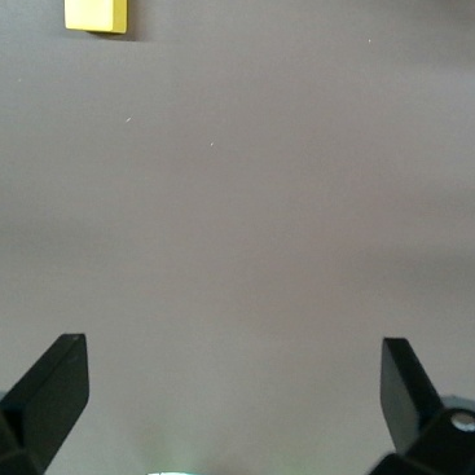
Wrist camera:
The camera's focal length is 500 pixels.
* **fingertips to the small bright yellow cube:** left: 16.4 centimeters, up: 18.7 centimeters and forward: 36.2 centimeters
